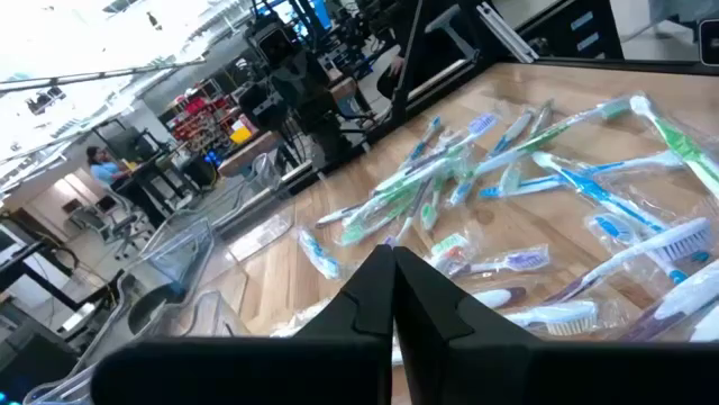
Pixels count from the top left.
Question: So how far away from us is the spot at (191, 51) in this picture in centimeters? Leave out the unit.
Answer: 482

Question: How far is the spot at (258, 243) away from the spot at (191, 51) in centimeters? Leave out the unit.
Answer: 513

Question: Need depth of the spot at (88, 208) from the camera. I need it in centimeters. Leave out the unit.
Answer: 484

Question: If you stretched a string from the spot at (116, 127) straight to the spot at (340, 119), how long would it be in centimeters? Leave out the unit.
Answer: 545

